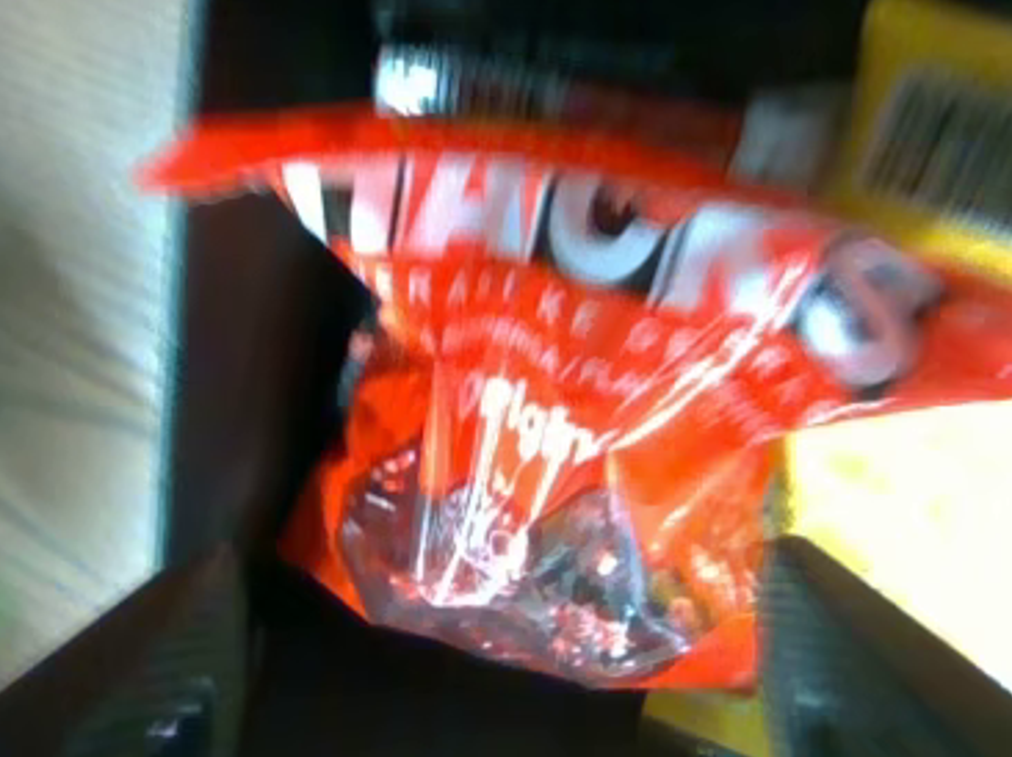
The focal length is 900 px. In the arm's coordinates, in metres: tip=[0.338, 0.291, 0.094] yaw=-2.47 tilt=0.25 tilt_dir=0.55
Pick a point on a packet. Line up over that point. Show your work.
Packet: at (642, 316)
Going straight down, the gripper lands at: (570, 385)
Gap right in the picture ≈ 0.010 m
Gap up in the picture ≈ 0.013 m
Picture right, in the arm's axes = (cos(yaw), sin(yaw)) = (cos(-2.47), sin(-2.47)) = (-0.783, -0.622)
Picture up, in the arm's axes = (-sin(yaw), cos(yaw)) = (0.622, -0.783)
Move = gap right × picture right + gap up × picture up = 0.010 × (-0.783, -0.622) + 0.013 × (0.622, -0.783) = (0.000, -0.016) m
Target = tip + move = (0.338, 0.291) + (0.000, -0.016) = (0.338, 0.275) m
Length of the move = √(0.000² + (-0.016)²) = 0.016 m
Lined up before the move (within 0.02 m)? 0.016 < 0.02, so yes
